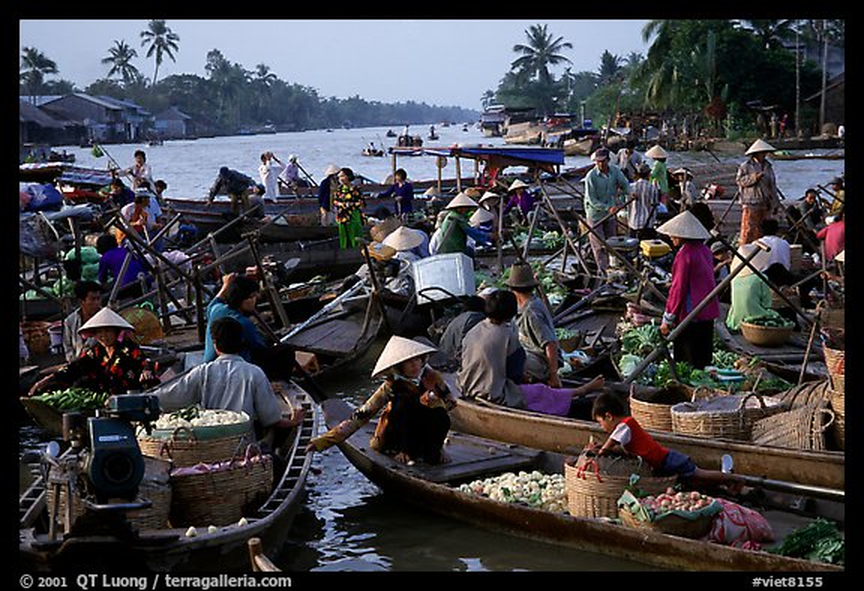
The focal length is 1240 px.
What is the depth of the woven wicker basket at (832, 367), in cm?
671.9
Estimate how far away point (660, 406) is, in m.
7.504
